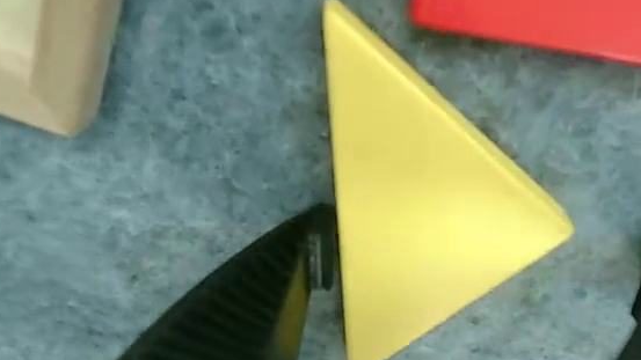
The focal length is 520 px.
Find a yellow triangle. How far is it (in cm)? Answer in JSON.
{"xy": [423, 192], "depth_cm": 10.1}
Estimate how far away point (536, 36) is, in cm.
8.6
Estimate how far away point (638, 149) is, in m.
0.106
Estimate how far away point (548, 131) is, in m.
0.104
